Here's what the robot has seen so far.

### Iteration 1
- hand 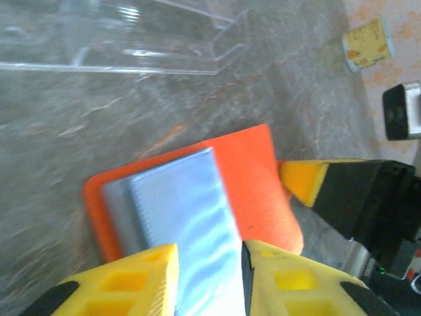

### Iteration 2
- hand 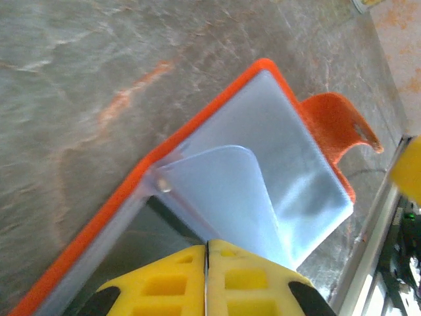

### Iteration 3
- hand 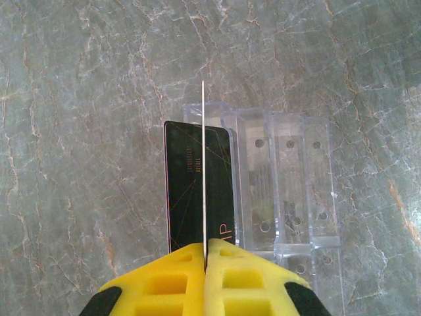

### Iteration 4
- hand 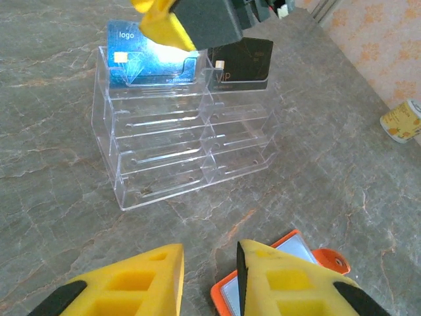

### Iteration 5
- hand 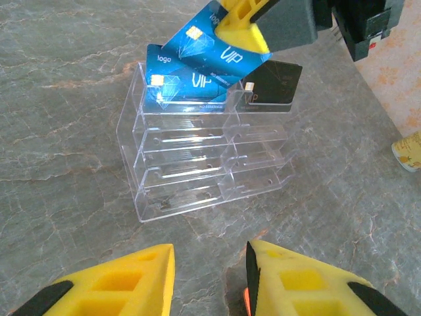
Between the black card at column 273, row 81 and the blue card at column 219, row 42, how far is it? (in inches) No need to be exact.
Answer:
roughly 4 in
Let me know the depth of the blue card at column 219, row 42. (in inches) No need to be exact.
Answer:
roughly 8 in
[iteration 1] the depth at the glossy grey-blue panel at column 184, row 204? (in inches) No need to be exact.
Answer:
roughly 5 in
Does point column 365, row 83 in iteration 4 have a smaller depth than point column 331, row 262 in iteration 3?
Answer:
no
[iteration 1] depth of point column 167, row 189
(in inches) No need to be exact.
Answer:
roughly 5 in
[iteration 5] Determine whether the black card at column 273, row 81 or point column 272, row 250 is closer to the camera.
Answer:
point column 272, row 250
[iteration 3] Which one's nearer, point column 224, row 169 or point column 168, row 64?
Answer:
point column 224, row 169
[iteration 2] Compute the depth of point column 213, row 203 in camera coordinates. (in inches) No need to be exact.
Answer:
roughly 4 in
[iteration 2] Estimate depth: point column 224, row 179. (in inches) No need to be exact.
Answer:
roughly 4 in
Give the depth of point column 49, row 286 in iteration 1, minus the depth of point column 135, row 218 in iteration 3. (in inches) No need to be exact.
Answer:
-7 in
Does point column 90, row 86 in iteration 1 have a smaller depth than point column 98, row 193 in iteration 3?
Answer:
yes
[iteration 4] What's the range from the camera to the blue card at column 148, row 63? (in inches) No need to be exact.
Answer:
roughly 9 in
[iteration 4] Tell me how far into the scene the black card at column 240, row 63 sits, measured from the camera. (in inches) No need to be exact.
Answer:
roughly 11 in
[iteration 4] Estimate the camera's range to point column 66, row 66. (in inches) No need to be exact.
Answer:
roughly 12 in
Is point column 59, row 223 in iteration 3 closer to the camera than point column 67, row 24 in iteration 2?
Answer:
no
